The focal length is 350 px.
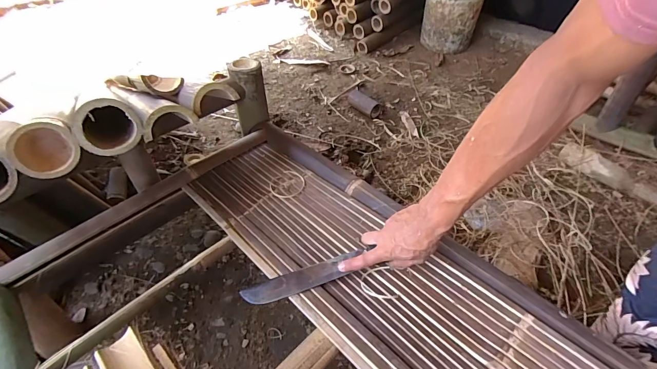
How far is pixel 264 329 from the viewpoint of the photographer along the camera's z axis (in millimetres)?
864

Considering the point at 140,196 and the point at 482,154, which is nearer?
the point at 482,154

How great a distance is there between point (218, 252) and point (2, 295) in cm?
34.9

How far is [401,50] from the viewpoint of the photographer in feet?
6.108

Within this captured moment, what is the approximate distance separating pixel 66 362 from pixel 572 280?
3.518 feet

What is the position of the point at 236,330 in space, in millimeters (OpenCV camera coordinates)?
(-226, 360, 859)

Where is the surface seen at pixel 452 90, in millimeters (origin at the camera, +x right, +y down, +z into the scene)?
(564, -428, 1584)

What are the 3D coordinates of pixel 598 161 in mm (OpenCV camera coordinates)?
(877, -76, 1132)

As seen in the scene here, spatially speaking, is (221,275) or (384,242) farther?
(221,275)

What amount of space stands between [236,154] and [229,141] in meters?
0.593

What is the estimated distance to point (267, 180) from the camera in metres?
0.755

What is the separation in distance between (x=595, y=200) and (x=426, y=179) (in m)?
0.519

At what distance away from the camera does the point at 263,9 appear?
236.0 centimetres

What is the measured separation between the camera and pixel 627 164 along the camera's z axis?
118.0cm

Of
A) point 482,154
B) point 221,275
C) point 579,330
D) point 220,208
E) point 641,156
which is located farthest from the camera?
point 641,156

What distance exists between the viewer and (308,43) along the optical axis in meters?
1.951

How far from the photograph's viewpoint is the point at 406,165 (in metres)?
1.260

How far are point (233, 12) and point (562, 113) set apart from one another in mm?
2359

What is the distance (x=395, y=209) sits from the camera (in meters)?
0.673

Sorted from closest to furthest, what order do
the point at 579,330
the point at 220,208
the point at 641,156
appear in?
the point at 579,330 → the point at 220,208 → the point at 641,156

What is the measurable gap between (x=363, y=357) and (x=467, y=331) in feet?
0.525

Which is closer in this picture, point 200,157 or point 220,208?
point 220,208

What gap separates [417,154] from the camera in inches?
51.13
